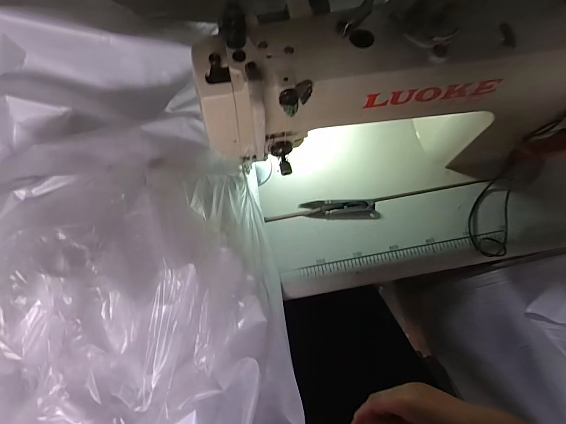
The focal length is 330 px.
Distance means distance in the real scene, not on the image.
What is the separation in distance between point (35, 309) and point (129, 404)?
6.09 inches

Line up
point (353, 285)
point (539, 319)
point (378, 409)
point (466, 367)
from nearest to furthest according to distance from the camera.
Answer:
point (378, 409), point (353, 285), point (539, 319), point (466, 367)

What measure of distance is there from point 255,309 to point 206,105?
0.800 ft

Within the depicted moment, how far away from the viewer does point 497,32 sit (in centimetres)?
30.8

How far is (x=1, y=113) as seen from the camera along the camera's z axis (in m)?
0.40

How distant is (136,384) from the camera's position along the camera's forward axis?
369 mm

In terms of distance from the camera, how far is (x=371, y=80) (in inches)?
11.90

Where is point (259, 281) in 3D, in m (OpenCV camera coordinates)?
(-0.031, 0.087, 0.418)

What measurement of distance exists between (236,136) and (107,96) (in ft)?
0.78

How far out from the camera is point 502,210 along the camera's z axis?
1.643ft

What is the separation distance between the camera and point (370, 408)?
41.7 centimetres

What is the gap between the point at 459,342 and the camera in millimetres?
804

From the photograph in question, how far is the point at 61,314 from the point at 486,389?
33.11 inches

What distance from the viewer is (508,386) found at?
2.367ft

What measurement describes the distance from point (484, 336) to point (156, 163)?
0.74 metres

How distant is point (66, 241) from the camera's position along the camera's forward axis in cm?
32.0

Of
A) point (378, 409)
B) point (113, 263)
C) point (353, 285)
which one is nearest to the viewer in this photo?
point (113, 263)

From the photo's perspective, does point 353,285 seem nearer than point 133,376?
No

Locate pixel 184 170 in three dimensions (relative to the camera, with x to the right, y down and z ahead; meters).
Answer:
(-0.128, -0.054, 0.422)

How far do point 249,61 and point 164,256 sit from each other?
20.9 cm

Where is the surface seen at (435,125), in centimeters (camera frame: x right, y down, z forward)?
(21.3, -12.2, 49.4)

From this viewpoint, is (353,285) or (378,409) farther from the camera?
(353,285)

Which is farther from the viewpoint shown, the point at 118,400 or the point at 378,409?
the point at 378,409
